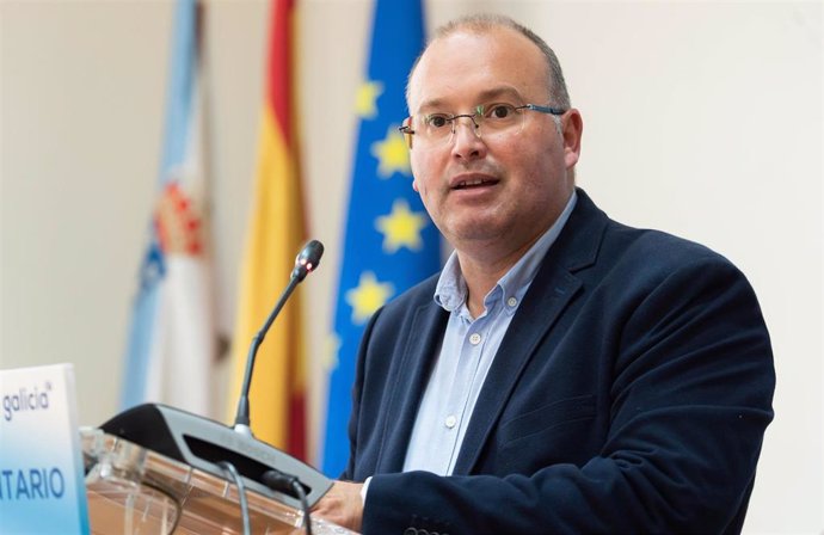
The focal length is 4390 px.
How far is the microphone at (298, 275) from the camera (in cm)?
408.0
